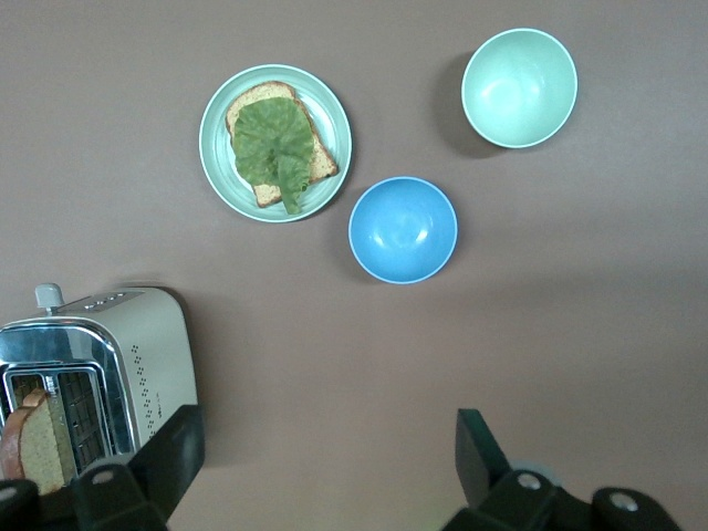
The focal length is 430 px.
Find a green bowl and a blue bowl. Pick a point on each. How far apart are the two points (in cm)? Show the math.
Green bowl: pixel (520, 80), depth ≈ 54.1 cm
Blue bowl: pixel (404, 220), depth ≈ 58.4 cm
Offset across the image ≈ 22.6 cm
Depth offset = 58.4 - 54.1 = 4.3 cm
Distance = √(offset across the image² + depth offset²) = √(22.6² + 4.3²) = 23.0 cm
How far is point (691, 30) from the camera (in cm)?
53.4
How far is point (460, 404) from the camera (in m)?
0.63
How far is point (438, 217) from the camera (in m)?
0.56
